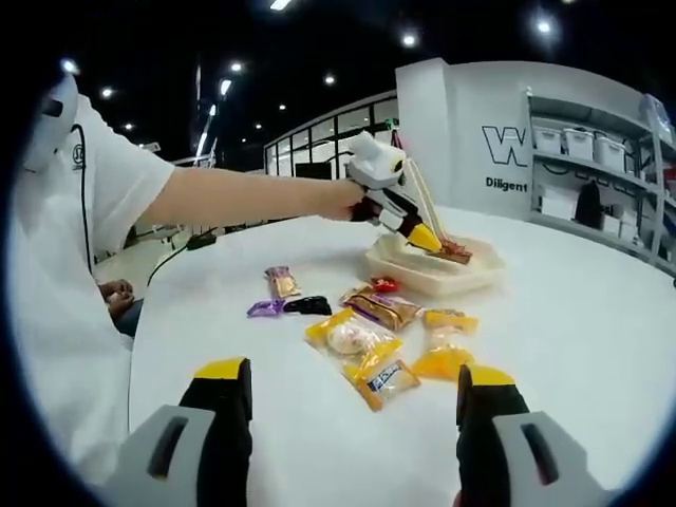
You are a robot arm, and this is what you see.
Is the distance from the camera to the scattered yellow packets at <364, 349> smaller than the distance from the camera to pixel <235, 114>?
Yes
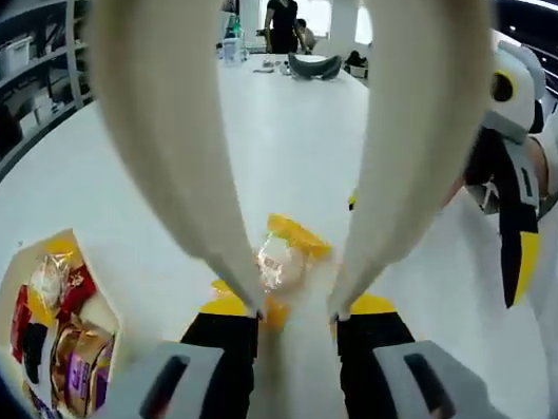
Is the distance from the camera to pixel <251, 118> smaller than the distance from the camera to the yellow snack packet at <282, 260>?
No
